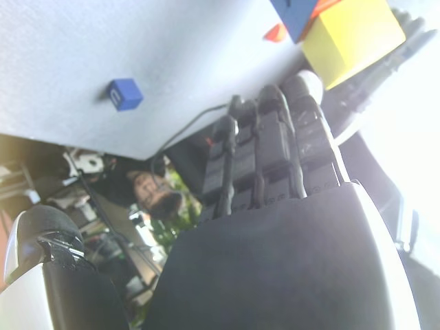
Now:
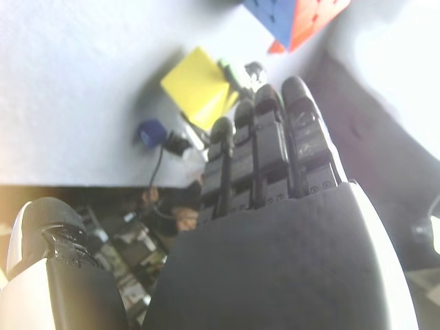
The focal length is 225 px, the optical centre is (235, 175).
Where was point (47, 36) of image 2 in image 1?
out of view
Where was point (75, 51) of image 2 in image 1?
out of view
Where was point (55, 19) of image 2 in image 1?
out of view
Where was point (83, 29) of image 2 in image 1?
out of view
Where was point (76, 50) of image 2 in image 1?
out of view
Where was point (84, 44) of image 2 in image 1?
out of view
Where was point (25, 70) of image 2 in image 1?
out of view
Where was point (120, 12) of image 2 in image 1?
out of view
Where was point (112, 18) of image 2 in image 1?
out of view
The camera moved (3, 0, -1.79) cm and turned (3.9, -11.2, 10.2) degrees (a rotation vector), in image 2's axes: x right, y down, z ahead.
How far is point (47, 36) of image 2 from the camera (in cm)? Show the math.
Same point in image 1: out of view, so can't triangulate
Depth ≈ 18.2 cm
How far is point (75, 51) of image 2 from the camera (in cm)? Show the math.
Same point in image 1: out of view, so can't triangulate
Depth ≈ 21.0 cm
